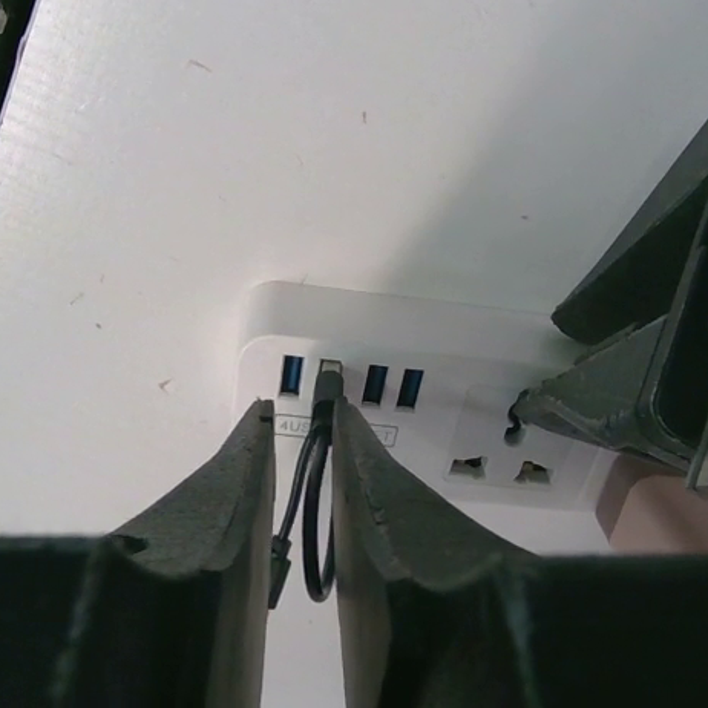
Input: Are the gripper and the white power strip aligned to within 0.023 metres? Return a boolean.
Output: false
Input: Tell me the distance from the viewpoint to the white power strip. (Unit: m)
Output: 0.173 metres
